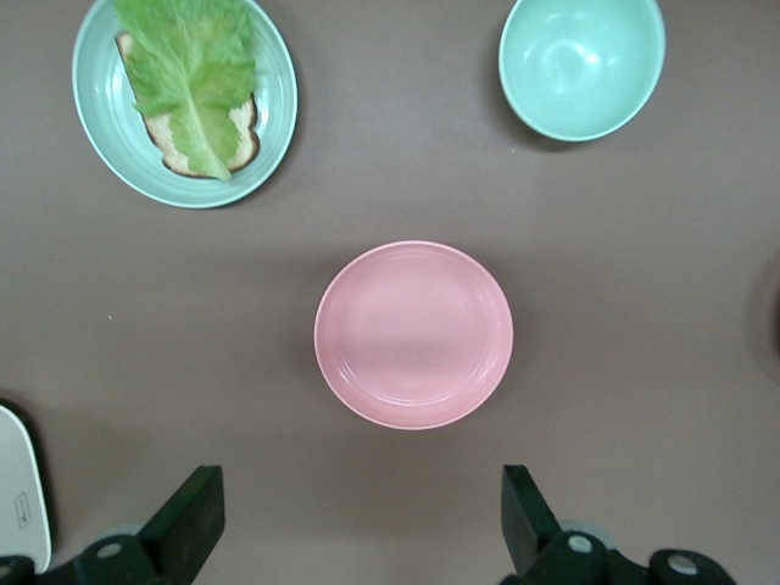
The distance separating the pink plate at pixel (412, 328) and the green bowl at pixel (580, 61) is roughly 11.6 inches.
The span of the pink plate from edge to edge is 7.8 inches.
The pink plate appears at a camera distance of 19.4 inches.
